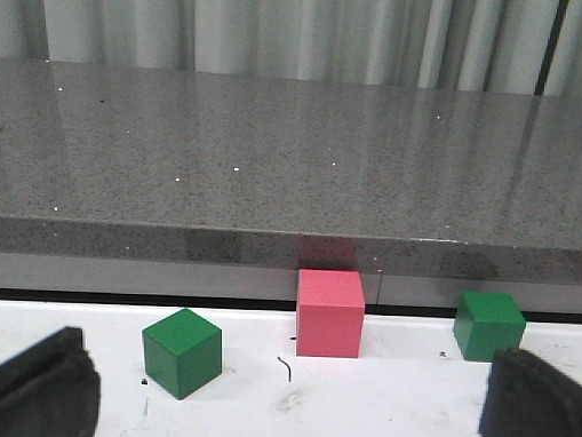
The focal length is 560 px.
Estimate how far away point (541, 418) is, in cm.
8.5
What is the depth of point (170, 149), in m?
0.705
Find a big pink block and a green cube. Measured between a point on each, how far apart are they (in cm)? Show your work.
Big pink block: at (329, 309), depth ≈ 50.0 cm
Green cube: at (182, 346), depth ≈ 45.5 cm
Offset in the image plane ≈ 12.4 cm
Depth offset = 50.0 − 45.5 = 4.5 cm
Distance = √(offset in the image plane² + depth offset²) = √(12.4² + 4.5²) = 13.2 cm
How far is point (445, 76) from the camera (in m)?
1.121
